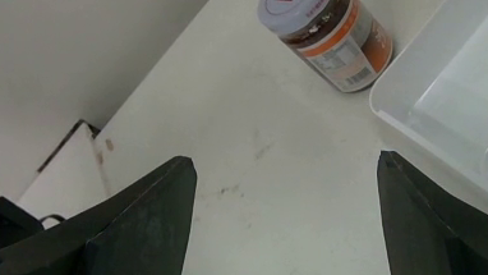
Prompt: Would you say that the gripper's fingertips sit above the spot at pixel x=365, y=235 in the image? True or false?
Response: true

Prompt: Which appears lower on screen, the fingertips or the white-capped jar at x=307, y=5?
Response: the fingertips

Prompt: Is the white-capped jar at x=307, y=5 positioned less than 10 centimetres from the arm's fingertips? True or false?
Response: false

